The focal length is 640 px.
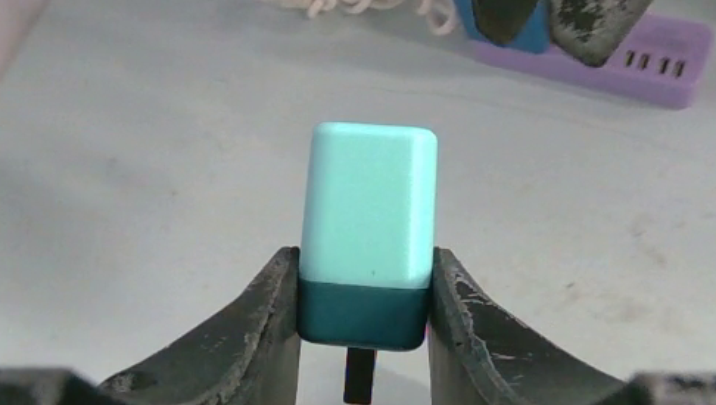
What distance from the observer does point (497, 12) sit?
0.674 feet

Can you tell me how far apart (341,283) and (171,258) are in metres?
0.396

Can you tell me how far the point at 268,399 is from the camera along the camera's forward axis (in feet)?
0.321

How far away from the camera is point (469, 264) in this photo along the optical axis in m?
0.427

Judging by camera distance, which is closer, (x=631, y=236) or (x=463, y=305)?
(x=463, y=305)

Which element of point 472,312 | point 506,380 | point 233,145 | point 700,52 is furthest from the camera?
point 233,145

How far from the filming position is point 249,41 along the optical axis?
544 millimetres

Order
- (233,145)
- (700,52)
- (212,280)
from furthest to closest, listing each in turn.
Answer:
(233,145) → (212,280) → (700,52)

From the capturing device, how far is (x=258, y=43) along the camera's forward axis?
21.28 inches

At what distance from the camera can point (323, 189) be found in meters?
0.127

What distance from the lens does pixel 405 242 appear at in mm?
125

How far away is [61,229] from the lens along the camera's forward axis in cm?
53.5

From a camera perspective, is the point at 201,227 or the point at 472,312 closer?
the point at 472,312

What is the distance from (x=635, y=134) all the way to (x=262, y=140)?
277mm

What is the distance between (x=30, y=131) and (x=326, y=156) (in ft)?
1.777

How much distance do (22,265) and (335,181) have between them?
1.615 feet

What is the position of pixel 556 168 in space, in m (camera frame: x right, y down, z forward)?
(0.136, -0.023, 0.431)

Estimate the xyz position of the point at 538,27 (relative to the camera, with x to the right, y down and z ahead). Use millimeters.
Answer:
(119, -116, 411)

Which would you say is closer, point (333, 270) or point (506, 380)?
point (506, 380)

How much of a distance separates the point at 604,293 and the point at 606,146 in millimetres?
101

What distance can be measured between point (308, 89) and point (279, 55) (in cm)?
4.6

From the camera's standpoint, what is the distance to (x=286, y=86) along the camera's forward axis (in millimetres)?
518

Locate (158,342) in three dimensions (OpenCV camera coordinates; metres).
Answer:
(-0.147, 0.103, 0.475)
